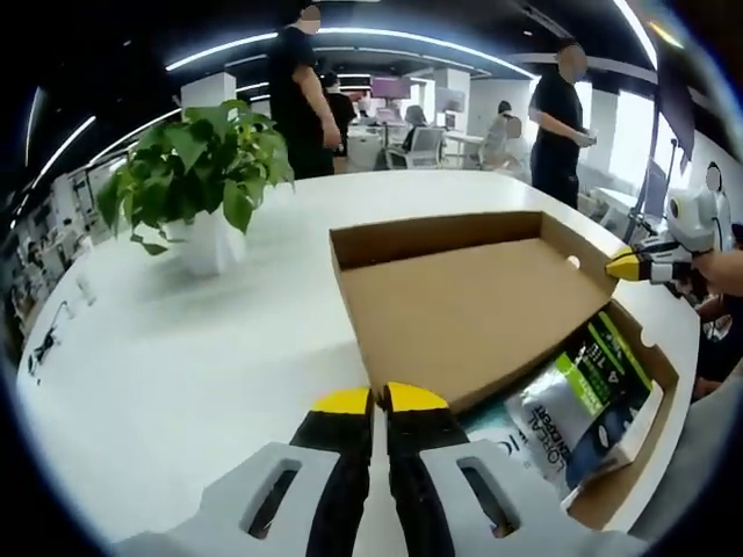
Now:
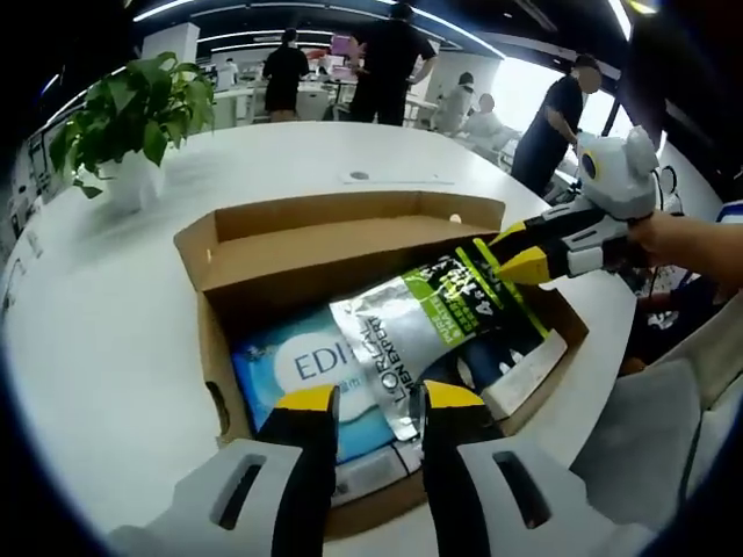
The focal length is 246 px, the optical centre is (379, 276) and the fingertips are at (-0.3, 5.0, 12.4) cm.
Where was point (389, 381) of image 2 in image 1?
[553, 457]
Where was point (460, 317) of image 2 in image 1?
[599, 390]
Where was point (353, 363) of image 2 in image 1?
[524, 448]
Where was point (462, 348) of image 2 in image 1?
[601, 416]
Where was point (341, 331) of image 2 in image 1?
[514, 421]
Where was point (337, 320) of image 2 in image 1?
[509, 413]
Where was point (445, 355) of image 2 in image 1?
[591, 425]
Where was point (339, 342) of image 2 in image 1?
[512, 433]
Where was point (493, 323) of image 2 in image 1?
[619, 389]
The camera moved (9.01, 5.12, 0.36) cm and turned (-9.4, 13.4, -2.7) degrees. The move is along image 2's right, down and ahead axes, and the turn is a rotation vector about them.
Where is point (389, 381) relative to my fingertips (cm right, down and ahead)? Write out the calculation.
In image 1: (553, 457)
Lens distortion: too large to triangulate
Estimated depth: about 16.0 cm
Right of the camera: about 0.7 cm
Down from the camera: about 7.3 cm
Offset = (right, down, depth) - fingertips = (0.7, 7.3, 16.0) - (-0.3, 5.0, 12.4) = (1.0, 2.3, 3.6) cm
Between the fingers? no
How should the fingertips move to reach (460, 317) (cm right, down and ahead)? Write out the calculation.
In image 1: (599, 390)
Lens distortion: too large to triangulate
Estimated depth: about 18.8 cm
Right of the camera: about 6.4 cm
Down from the camera: about 3.3 cm
Offset = (right, down, depth) - fingertips = (6.4, 3.3, 18.8) - (-0.3, 5.0, 12.4) = (6.7, -1.7, 6.4) cm
Between the fingers? no
